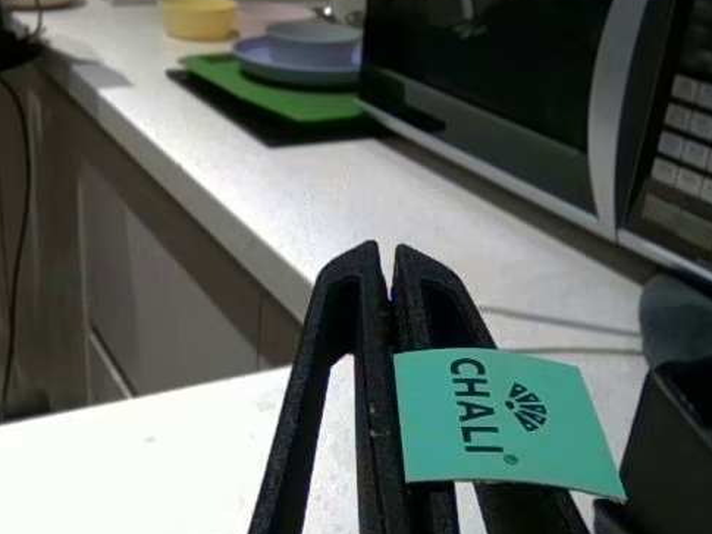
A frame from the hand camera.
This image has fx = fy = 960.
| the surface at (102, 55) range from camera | 120.8 cm. |
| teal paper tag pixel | (504, 424) |
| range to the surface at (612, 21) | 66.0 cm. |
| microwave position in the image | (686, 55) |
